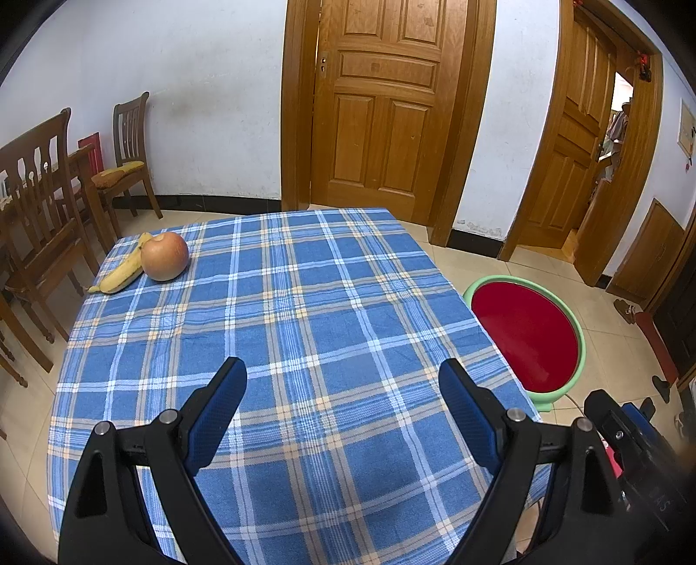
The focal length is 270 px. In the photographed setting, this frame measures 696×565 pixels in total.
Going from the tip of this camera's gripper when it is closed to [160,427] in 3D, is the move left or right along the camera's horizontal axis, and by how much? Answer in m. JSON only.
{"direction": "left", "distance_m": 0.056}

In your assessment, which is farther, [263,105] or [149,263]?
[263,105]

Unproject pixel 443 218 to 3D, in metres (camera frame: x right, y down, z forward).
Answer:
(0.542, -0.383, 1.365)

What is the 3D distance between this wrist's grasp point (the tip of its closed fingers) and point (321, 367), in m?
0.134

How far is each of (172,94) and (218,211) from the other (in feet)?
2.897

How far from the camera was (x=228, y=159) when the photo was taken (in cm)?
132.5

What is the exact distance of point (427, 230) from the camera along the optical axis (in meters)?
1.577

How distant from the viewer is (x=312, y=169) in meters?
1.547

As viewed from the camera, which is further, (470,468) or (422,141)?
(422,141)

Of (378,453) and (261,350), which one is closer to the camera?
(378,453)

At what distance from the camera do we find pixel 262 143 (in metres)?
1.244

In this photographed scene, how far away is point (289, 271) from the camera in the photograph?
35.8 cm

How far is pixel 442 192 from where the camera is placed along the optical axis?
4.366 feet

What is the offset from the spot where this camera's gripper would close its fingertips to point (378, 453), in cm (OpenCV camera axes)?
(2.9, 10.5, 6.4)

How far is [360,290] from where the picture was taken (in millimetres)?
341

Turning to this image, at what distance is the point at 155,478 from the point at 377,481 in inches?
7.43

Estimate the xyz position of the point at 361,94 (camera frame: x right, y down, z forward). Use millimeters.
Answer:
(93, -1069, 1188)

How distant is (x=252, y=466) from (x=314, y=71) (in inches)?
64.64

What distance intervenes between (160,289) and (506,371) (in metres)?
0.456

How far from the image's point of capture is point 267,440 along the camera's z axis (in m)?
0.194

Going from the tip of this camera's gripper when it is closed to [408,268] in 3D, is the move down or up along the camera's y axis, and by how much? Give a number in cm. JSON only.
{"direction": "up", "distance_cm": 6.3}

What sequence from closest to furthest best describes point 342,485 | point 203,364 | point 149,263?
point 342,485, point 203,364, point 149,263

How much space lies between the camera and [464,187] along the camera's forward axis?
48.19 inches

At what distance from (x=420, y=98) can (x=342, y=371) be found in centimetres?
146.9

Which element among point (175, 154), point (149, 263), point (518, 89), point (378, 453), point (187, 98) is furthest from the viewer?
point (175, 154)

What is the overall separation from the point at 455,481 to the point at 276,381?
0.191 metres

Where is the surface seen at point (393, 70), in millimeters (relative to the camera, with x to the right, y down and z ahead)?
(261, -1161, 1055)
